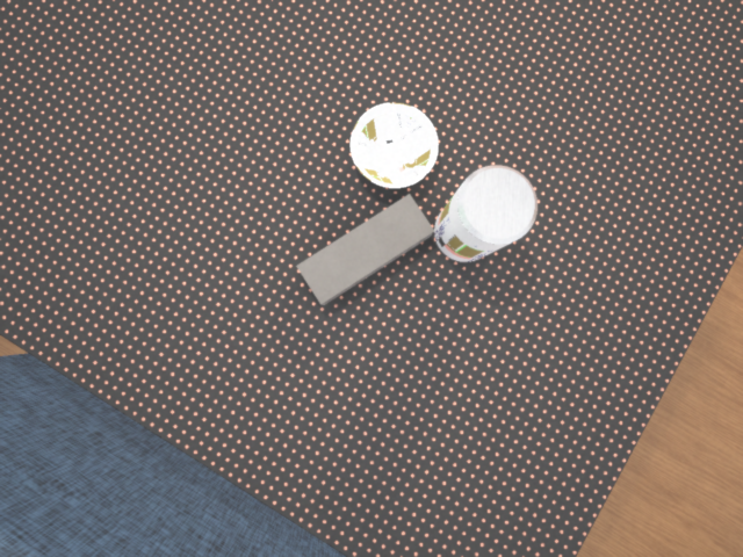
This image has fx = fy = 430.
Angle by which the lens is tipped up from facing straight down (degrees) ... 5 degrees
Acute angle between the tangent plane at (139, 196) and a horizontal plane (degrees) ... 0 degrees
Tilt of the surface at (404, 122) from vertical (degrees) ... 35 degrees
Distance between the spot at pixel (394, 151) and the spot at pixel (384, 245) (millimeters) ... 114 millimeters
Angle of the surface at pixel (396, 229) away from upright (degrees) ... 90 degrees
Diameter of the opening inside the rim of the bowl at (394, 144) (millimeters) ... 87 millimeters
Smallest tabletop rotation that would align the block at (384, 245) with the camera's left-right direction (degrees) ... 33 degrees
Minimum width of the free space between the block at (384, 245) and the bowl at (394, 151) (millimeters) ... 8 millimeters
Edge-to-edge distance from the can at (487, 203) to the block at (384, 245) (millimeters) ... 5 millimeters
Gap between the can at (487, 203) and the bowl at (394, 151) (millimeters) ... 36 millimeters
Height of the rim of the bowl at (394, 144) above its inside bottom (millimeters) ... 34 millimeters
